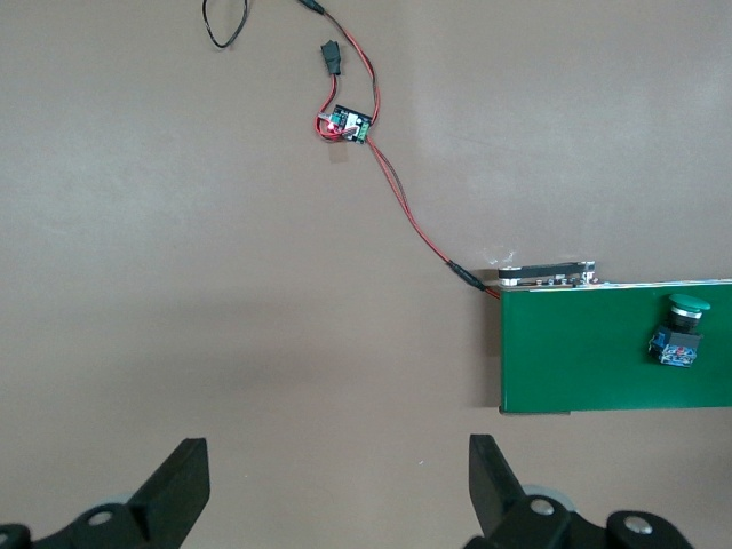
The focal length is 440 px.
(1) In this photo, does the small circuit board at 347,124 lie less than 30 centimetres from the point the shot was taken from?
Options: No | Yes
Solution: No
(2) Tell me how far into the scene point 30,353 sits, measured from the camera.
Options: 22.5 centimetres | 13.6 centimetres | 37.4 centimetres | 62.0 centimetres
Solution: 62.0 centimetres
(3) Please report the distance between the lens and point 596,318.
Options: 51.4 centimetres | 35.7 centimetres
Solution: 51.4 centimetres
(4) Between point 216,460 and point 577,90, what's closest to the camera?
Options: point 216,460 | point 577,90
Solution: point 577,90
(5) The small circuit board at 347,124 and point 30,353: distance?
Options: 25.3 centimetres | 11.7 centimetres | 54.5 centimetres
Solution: 54.5 centimetres
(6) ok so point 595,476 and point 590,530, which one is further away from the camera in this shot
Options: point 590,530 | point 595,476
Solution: point 595,476
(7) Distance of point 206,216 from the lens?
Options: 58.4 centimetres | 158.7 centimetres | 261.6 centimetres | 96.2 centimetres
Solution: 58.4 centimetres
